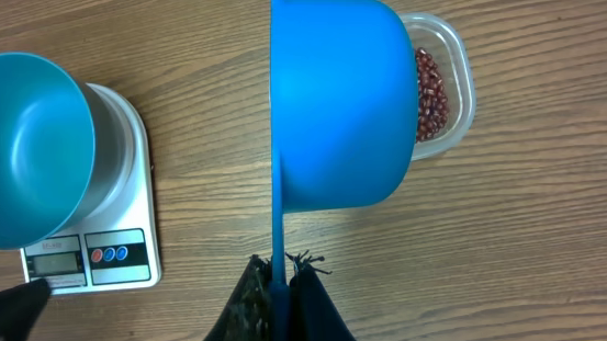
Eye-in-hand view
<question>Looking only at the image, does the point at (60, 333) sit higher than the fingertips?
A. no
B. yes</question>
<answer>A. no</answer>
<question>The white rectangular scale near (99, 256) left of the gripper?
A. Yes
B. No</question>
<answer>A. Yes</answer>
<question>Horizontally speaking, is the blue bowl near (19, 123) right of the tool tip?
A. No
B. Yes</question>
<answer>A. No</answer>
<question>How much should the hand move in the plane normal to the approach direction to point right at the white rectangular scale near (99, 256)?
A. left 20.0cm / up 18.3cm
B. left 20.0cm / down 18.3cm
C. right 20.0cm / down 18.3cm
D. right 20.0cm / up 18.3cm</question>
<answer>B. left 20.0cm / down 18.3cm</answer>
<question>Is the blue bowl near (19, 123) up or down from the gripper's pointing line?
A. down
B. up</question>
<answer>A. down</answer>
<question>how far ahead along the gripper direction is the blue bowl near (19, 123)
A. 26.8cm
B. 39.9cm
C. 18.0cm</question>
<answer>A. 26.8cm</answer>
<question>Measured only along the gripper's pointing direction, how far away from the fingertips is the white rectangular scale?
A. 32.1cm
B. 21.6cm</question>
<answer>B. 21.6cm</answer>
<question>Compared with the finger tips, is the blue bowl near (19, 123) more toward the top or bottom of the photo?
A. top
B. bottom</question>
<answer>A. top</answer>
